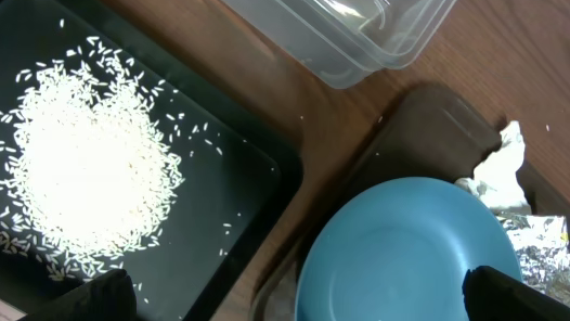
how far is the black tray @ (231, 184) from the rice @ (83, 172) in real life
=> 0.11 m
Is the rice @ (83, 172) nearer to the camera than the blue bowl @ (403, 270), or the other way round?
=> the rice
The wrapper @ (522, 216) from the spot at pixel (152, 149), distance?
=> 0.33 m
